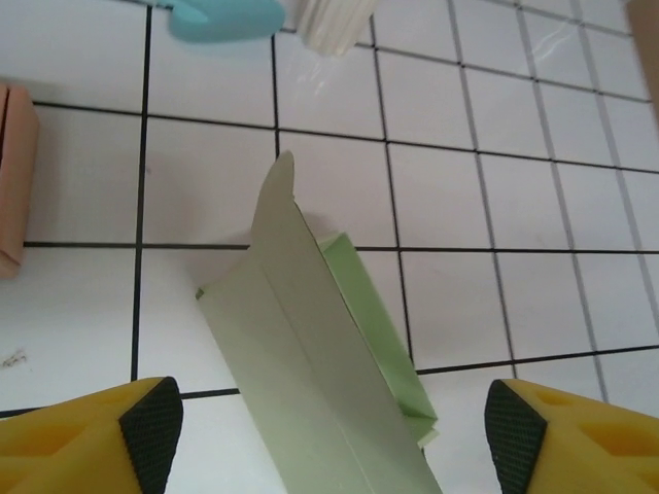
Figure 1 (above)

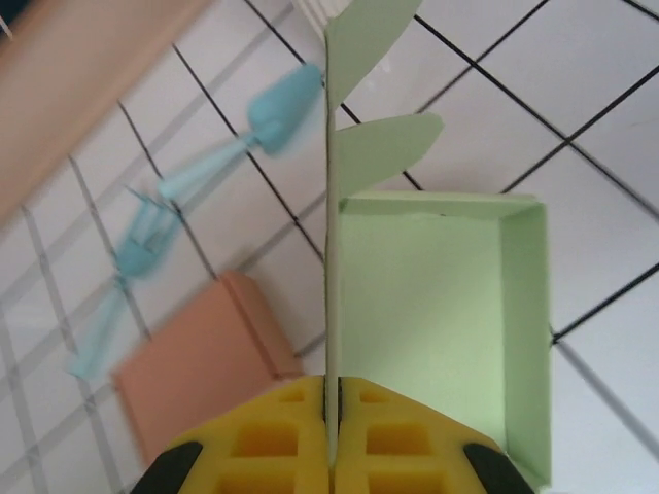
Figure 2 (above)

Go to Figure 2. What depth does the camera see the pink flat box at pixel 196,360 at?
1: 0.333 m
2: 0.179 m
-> 1
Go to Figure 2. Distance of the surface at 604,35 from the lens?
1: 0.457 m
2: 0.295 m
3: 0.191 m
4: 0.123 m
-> 2
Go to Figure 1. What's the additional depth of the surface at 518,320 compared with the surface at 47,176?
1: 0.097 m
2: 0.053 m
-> 1
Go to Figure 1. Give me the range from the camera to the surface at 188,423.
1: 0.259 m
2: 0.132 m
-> 1
